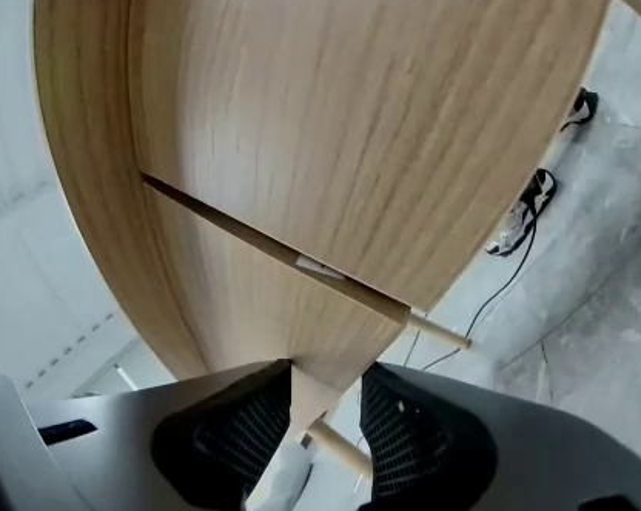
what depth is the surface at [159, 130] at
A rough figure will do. The surface at [159, 130] sits about 7 centimeters away.
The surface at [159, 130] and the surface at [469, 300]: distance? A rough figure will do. Roughly 92 centimeters.
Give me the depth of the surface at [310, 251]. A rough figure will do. Estimated at 7 centimeters.
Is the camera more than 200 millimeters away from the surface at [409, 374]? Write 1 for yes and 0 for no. 0
